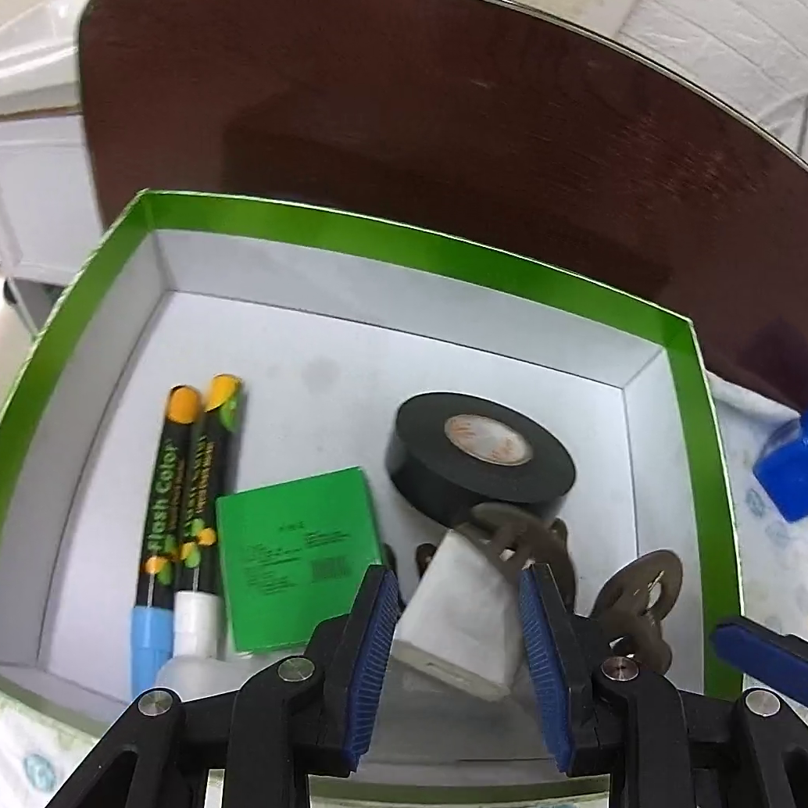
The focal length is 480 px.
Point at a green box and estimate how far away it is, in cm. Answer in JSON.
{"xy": [299, 546], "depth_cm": 15.8}
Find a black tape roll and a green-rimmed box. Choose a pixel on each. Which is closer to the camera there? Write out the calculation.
Black tape roll: at (459, 451), depth ≈ 17.5 cm
Green-rimmed box: at (338, 316), depth ≈ 23.2 cm
Compare the depths: 17.5 < 23.2
Answer: black tape roll
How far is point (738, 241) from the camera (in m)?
0.192
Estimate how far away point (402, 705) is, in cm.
16.6
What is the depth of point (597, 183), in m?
0.183
